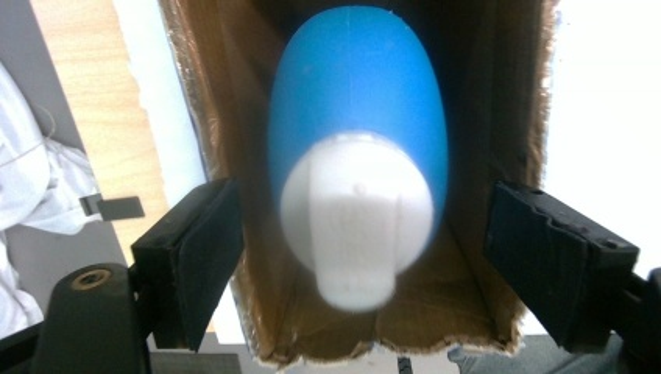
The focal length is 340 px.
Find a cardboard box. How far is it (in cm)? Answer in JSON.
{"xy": [485, 36], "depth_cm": 11.7}
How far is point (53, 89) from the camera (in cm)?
97.7
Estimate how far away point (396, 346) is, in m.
0.12
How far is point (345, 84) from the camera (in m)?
0.09
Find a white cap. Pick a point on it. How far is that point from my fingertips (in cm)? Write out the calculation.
Where the fingertips would meet: pixel (359, 209), depth ≈ 11.4 cm
White cap: pixel (356, 206), depth ≈ 8.4 cm
Ahead = object depth - fingertip depth = 8.4 - 11.4 = -3.0 cm
Right of the fingertips ≈ -0.3 cm
Down from the fingertips ≈ -0.3 cm
Distance = sqrt(ahead^2 + right^2 + down^2) = sqrt((-3.0)^2 + (-0.3)^2 + (-0.3)^2) = 3.0 cm
